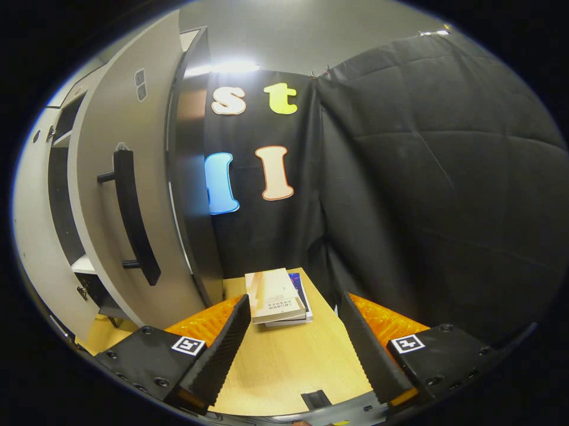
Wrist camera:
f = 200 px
the surface at (176, 221) or the surface at (316, 104) nearer to camera
Reply in plain English.
Answer: Looks like the surface at (176, 221).
the surface at (263, 339) or the surface at (256, 221) nearer to camera
Reply in plain English.
Answer: Looks like the surface at (263, 339).
the surface at (153, 159) or the surface at (281, 252) nearer to camera
Reply in plain English.
Answer: Looks like the surface at (153, 159).
Quick one: depth of the surface at (336, 165)? Reply in plain English.
Answer: Its depth is about 88.1 centimeters.
Length of the straight line joining the surface at (176, 221) and the surface at (263, 339)? Reply in plain English.
Answer: Somewhere around 50.1 centimeters.
The surface at (316, 104) to the surface at (281, 252), how far? Reply in plain English.
Answer: The distance is about 99.9 centimeters.
The surface at (256, 221) to the surface at (153, 159), how far? Reply in plain English.
Answer: Roughly 69.4 centimeters.
